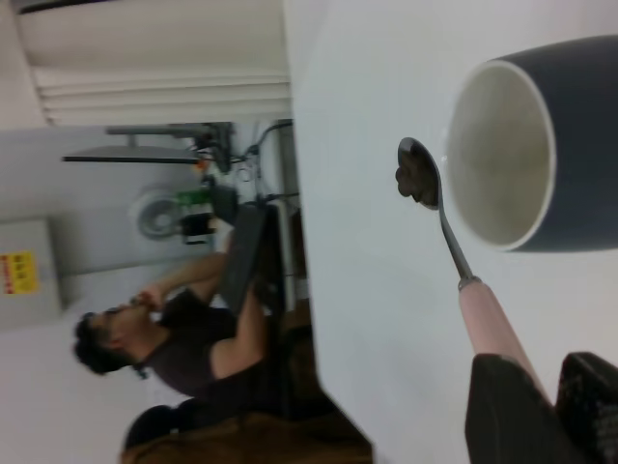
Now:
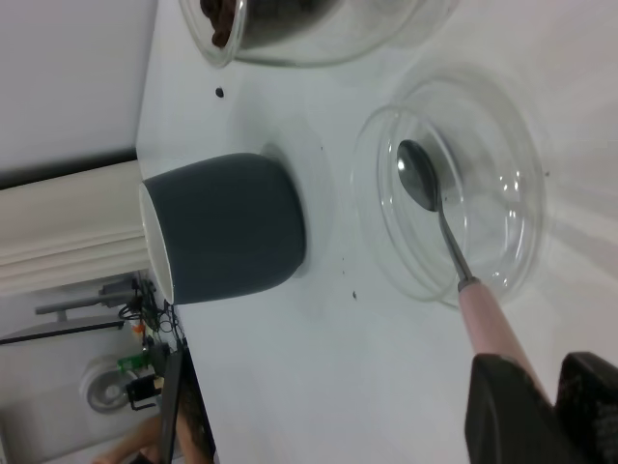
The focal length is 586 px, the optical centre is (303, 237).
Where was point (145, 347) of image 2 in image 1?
[205, 184]
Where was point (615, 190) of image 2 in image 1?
out of view
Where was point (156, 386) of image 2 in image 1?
[210, 225]
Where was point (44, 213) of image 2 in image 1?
[171, 36]
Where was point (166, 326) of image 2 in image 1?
[243, 174]
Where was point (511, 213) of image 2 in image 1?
out of view
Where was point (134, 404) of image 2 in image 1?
[187, 238]
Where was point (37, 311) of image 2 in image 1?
[108, 131]
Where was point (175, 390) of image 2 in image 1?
[253, 246]
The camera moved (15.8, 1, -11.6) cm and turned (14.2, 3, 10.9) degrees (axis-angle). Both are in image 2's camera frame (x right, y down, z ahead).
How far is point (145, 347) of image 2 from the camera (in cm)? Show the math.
Match in image 1: (205, 184)
Lens distortion: small
Corrected for the turn = (205, 184) rotated by (-14.2, -3, -10.9) degrees = (177, 353)
Disparity in x = 177 - 145 = 32 px
Pixels from centre = 177 - 303 = -126 px
Depth = (focal length × move right - pixels from centre × move ahead) / disparity = (586 × 15.8 - (-126) × (-11.6)) / 32 = (9258.8 - 1461.6) / 32 = 7797.2 / 32 = 243.7 cm
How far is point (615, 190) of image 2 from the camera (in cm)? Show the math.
Match in image 1: out of view, so can't triangulate
Depth ≈ 16.5 cm
